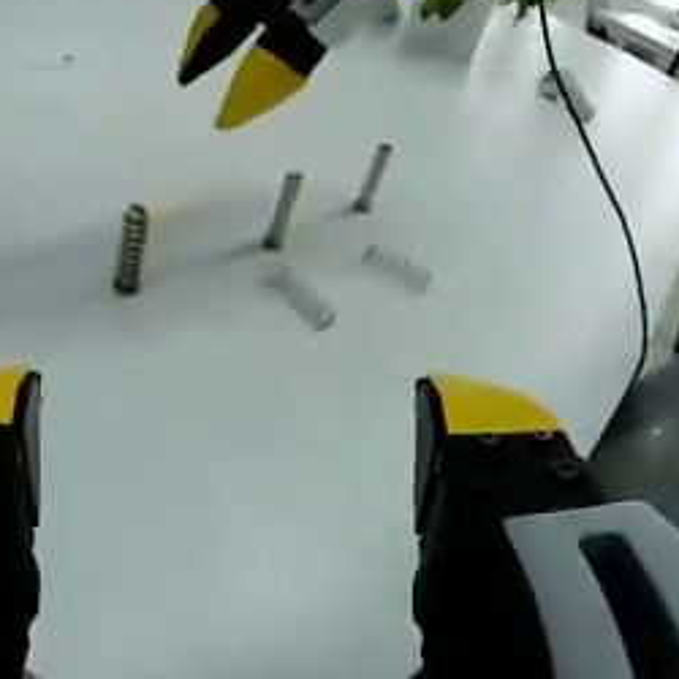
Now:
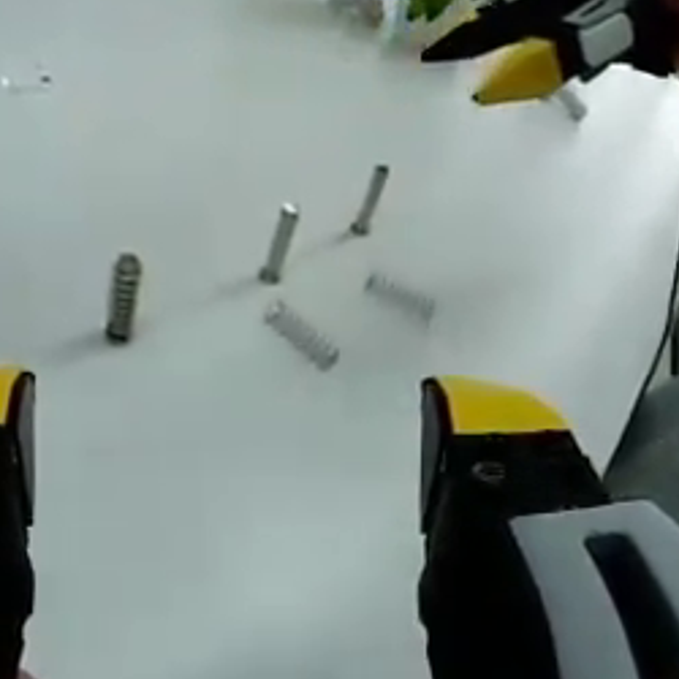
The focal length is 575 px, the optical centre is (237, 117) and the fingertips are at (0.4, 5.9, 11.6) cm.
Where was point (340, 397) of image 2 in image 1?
[337, 357]
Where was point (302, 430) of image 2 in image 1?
[297, 384]
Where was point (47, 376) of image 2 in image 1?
[54, 343]
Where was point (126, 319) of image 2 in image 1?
[134, 270]
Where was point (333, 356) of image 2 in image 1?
[329, 318]
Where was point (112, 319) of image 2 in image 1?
[120, 270]
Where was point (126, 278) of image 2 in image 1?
[134, 227]
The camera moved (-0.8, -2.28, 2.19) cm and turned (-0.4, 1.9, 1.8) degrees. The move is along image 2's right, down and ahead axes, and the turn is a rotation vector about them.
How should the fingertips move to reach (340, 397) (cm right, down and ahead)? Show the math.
Same point in image 1: (337, 357)
Lens distortion: too large to triangulate
Estimated depth ≈ 29.0 cm
Right of the camera ≈ 5.8 cm
Down from the camera ≈ 15.6 cm
From the fingertips = (right, down, depth) − fingertips = (5.8, 15.6, 29.0) − (0.4, 5.9, 11.6) = (5.4, 9.7, 17.4) cm
Between the fingers? no
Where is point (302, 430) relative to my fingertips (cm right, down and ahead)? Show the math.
Same point in image 1: (297, 384)
Lens distortion: too large to triangulate
Estimated depth ≈ 26.6 cm
Right of the camera ≈ 3.4 cm
Down from the camera ≈ 16.3 cm
From the fingertips = (right, down, depth) − fingertips = (3.4, 16.3, 26.6) − (0.4, 5.9, 11.6) = (3.0, 10.4, 15.0) cm
Between the fingers? no
